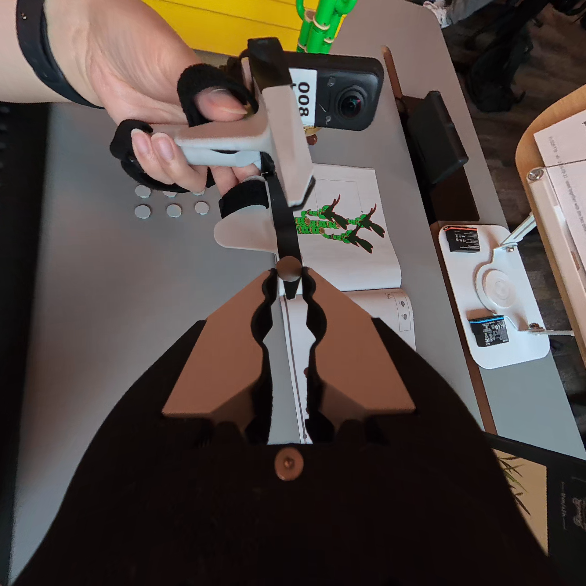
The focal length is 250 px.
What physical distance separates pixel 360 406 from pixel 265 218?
0.148 meters

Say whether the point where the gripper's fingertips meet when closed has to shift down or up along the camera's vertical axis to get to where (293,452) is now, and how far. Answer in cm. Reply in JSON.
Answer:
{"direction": "down", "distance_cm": 4.7}

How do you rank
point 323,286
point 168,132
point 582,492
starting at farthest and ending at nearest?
point 582,492
point 168,132
point 323,286

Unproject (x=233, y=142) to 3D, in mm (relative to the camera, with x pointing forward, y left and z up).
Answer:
(111, 27, 68)

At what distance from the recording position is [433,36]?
1.743ft

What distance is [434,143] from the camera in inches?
15.50

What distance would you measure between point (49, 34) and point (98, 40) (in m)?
0.049

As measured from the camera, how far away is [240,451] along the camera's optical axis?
2.06 inches

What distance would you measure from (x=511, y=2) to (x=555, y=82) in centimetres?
84.3

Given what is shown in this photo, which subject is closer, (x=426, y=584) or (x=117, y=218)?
(x=426, y=584)

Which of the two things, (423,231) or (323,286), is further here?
(423,231)

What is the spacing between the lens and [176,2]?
0.300 meters

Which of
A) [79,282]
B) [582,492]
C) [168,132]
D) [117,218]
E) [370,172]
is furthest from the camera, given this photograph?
[370,172]

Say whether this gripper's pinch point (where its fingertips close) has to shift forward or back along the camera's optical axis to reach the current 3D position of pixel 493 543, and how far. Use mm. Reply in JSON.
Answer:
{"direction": "back", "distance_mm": 113}

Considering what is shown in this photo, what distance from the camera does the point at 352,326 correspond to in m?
0.092

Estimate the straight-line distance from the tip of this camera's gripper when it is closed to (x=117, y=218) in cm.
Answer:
23.7

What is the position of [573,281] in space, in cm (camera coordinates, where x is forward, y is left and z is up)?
(23.5, -26.8, 1.1)

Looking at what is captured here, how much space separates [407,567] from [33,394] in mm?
309

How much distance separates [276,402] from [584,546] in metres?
0.245

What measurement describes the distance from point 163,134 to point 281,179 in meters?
0.099

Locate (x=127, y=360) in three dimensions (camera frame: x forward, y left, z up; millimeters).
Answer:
(243, 163, -67)

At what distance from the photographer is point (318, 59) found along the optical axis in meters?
0.180

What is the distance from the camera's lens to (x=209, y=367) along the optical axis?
0.076 metres

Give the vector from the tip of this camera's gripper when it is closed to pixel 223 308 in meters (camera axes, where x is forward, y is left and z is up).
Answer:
(-0.052, 0.027, -0.019)

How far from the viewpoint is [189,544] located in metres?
0.040

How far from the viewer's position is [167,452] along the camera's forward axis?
56mm

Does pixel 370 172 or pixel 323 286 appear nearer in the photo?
pixel 323 286
